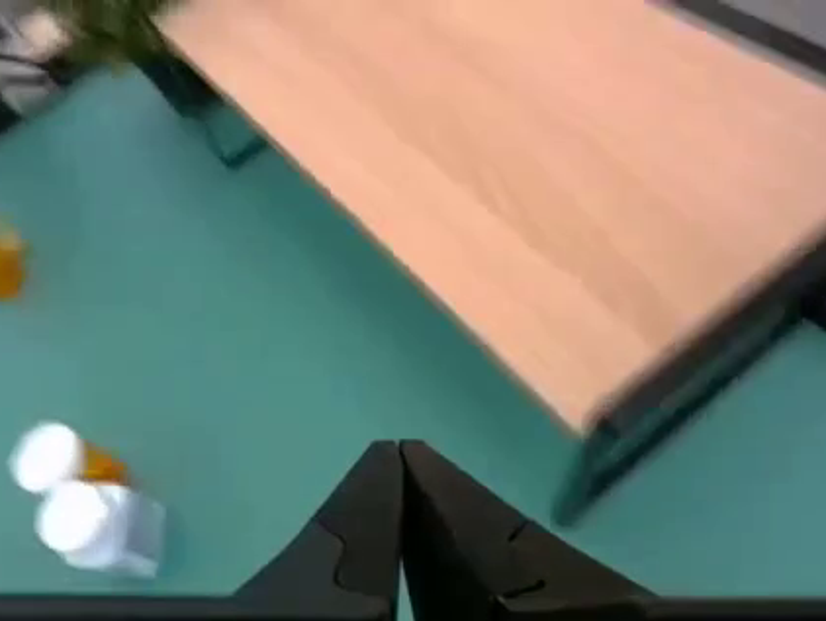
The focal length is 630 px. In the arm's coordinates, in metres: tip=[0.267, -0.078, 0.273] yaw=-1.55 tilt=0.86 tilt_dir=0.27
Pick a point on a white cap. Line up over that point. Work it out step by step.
White cap: pixel (49, 457)
Where the gripper would land: (493, 609)
Offset right in the picture ≈ -0.252 m
Offset up in the picture ≈ 0.085 m
Picture right, in the arm's axes = (cos(yaw), sin(yaw)) = (cos(-1.55), sin(-1.55)) = (0.021, -1.000)
Picture up, in the arm's axes = (-sin(yaw), cos(yaw)) = (1.000, 0.021)
Move = offset right * picture right + offset up * picture up = -0.252 * (0.021, -1.000) + 0.085 * (1.000, 0.021) = (0.080, 0.254) m
Goal = tip + move = (0.267, -0.078) + (0.080, 0.254) = (0.347, 0.176) m
Length of the move = sqrt(0.080^2 + 0.254^2) = 0.266 m
Lined up before the move (within 0.02 m)? 0.266 >= 0.02, so no
